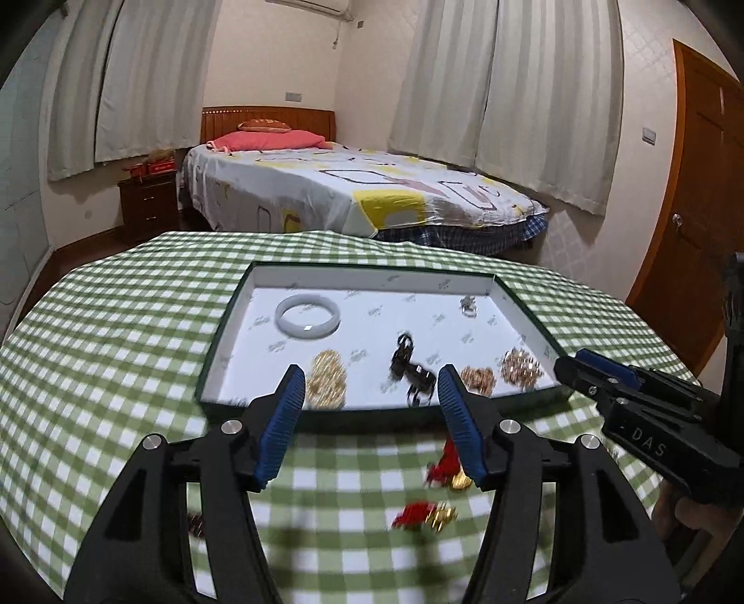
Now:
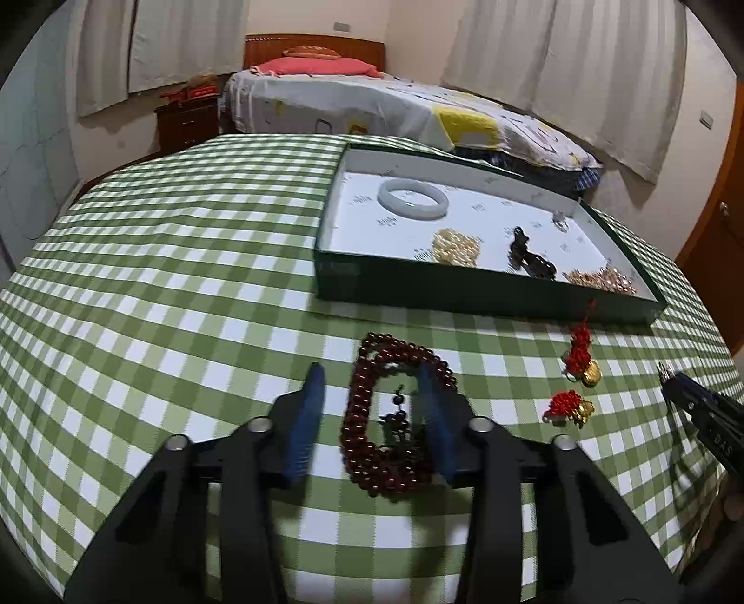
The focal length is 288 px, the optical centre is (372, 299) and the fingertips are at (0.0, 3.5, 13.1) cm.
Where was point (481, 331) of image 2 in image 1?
[341, 451]
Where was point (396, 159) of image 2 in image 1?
[298, 272]
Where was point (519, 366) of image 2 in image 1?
[374, 481]
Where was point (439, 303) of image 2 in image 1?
[301, 429]
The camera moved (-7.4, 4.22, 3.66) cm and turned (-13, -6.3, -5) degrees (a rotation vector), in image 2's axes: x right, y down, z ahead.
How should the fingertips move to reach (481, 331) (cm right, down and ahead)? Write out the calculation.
Match in image 1: (341, 451)
Lens distortion: too large to triangulate
Depth by eye ≈ 16.4 cm
Right of the camera ≈ 6.6 cm
Down from the camera ≈ 1.9 cm
From the fingertips = (right, down, depth) - fingertips = (6.6, 1.9, 16.4) - (0.0, 3.5, 13.1) = (6.6, -1.6, 3.3) cm
Between the fingers? no
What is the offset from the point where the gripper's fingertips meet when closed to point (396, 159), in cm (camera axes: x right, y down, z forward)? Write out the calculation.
Match in image 1: (298, 272)
Lens distortion: too large to triangulate
Depth by eye ≈ 29.7 cm
Right of the camera ≈ 2.7 cm
Down from the camera ≈ -15.9 cm
From the fingertips = (right, down, depth) - fingertips = (2.7, -15.9, 29.7) - (0.0, 3.5, 13.1) = (2.7, -19.4, 16.6) cm
Between the fingers? no
